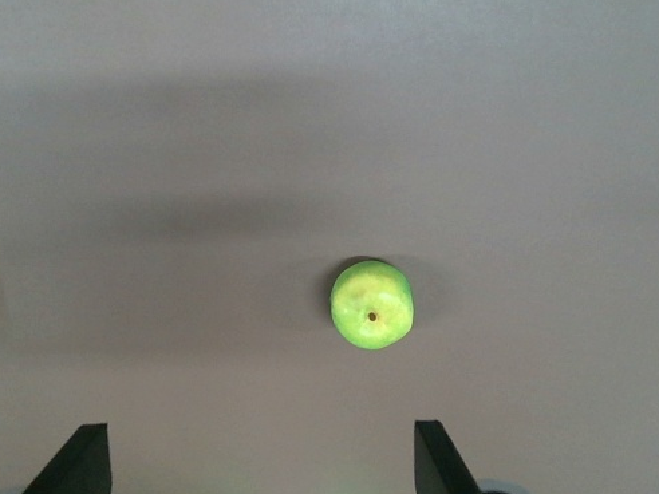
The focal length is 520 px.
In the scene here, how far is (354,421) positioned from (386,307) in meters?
0.195

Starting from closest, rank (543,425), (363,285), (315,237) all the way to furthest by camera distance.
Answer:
(363,285), (315,237), (543,425)

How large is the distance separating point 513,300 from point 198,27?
403 mm

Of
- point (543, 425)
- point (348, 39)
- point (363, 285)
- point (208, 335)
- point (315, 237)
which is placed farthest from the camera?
point (543, 425)

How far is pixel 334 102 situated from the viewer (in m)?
0.463

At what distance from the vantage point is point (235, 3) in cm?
43.0

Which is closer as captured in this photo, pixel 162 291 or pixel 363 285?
pixel 363 285

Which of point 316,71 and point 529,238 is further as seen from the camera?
point 529,238

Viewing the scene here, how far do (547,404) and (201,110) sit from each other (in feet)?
1.608

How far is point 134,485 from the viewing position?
25.57 inches

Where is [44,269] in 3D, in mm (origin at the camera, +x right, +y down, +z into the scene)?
(-300, 24, 526)

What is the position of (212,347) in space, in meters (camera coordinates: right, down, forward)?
(-0.130, 0.111, 0.566)

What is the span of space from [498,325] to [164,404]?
1.273 feet

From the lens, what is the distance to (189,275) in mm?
530

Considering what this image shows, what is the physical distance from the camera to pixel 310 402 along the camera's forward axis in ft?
1.958

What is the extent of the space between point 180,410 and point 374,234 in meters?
0.312

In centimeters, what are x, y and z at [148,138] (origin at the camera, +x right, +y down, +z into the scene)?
(-17.0, -10.2, 47.3)

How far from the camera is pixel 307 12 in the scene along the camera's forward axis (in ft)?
1.422

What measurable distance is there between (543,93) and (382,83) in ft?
0.462

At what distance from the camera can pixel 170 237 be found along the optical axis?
51.4cm

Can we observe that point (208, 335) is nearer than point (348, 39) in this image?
No

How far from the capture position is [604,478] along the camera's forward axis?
64.4 centimetres

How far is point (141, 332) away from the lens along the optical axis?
55.8 centimetres
